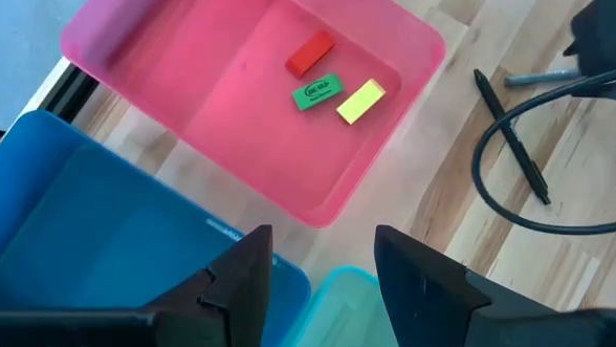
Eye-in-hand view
Q1. A gripper sweeps horizontally across the image from the right edge to the left edge. Which does it pass first, the green eraser at column 325, row 87 or the pen at column 528, row 165?
[A] the pen
[B] the green eraser
A1. A

Q2. For a loop over y counting up from 0 in top-left-origin pixel coordinates, which is reached first, the pen at column 528, row 165 or the yellow eraser at column 367, row 95?
[A] the yellow eraser
[B] the pen
A2. A

Q3. With left and right reversed by mistake, which of the red eraser at column 313, row 49 or the pen at column 528, row 165 would be picked as 'the one on the left'?
[A] the red eraser
[B] the pen
A3. B

Q4. Scanning this photo from top to bottom, which of the pen at column 528, row 165 or the red eraser at column 313, row 49 do you reach last?
[A] the pen
[B] the red eraser
A4. A

